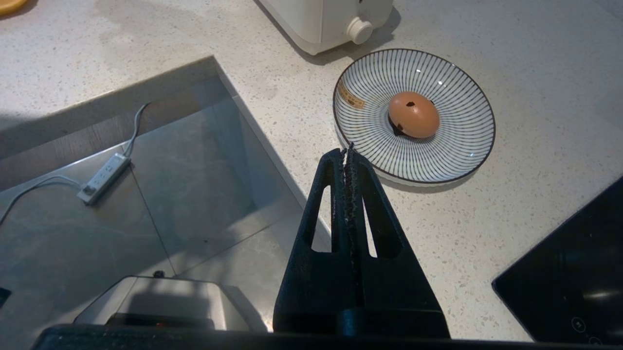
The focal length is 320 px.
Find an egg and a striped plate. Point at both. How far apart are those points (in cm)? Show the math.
Egg: pixel (413, 115), depth ≈ 32.4 cm
Striped plate: pixel (457, 155), depth ≈ 34.7 cm
Offset across the image ≈ 6.9 cm
Depth offset = 34.7 - 32.4 = 2.3 cm
Distance = √(offset across the image² + depth offset²) = √(6.9² + 2.3²) = 7.3 cm
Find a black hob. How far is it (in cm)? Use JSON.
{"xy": [570, 286], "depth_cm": 29.1}
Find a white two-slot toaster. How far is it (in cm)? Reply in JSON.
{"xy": [331, 19], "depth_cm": 34.3}
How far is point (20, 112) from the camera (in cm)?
33.4
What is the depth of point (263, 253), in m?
1.115
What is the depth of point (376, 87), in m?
0.381
